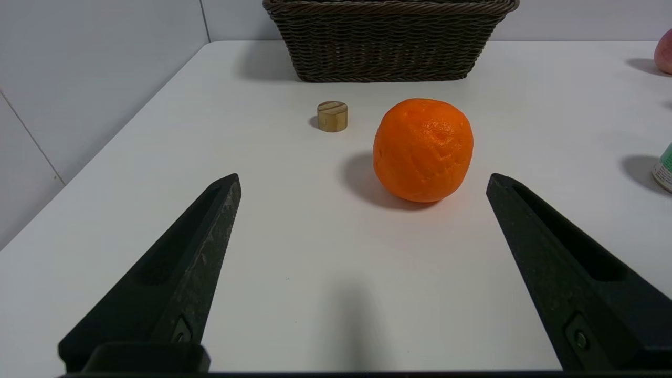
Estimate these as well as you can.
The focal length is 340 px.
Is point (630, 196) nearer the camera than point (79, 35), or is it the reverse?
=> point (630, 196)
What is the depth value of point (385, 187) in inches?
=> 10.3 in
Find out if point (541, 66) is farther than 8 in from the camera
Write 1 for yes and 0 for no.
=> 1
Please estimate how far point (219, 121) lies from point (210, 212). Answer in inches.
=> 12.2 in
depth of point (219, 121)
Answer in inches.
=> 15.0 in
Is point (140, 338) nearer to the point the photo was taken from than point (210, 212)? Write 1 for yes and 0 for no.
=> 1
